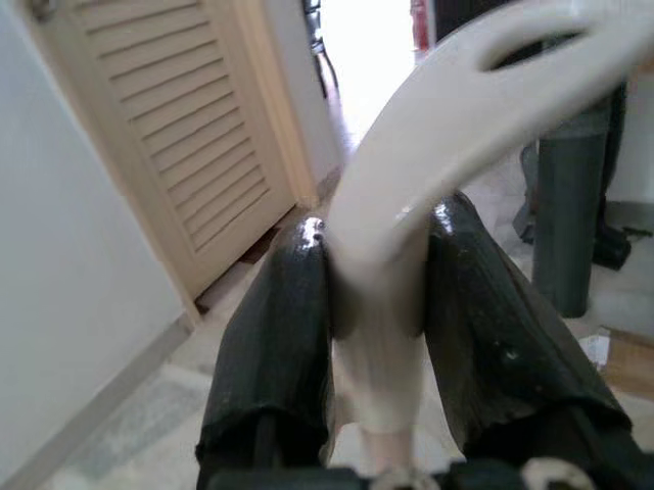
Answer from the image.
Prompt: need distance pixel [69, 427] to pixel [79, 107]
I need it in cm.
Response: 76.3

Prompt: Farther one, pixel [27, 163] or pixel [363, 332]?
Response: pixel [27, 163]

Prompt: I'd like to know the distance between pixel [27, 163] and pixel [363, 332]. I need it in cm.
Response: 103.8

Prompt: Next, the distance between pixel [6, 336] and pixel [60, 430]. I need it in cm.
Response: 27.9

